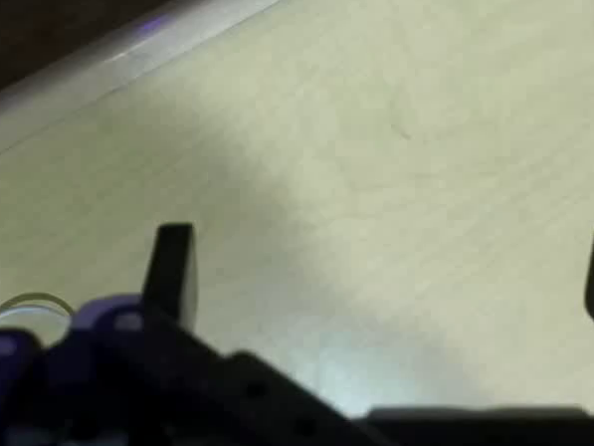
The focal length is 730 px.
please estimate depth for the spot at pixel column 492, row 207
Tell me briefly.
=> Estimated at 42.3 centimeters.
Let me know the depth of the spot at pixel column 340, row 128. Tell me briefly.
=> That's 39.4 centimeters.
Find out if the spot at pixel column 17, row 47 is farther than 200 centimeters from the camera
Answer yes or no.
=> No.
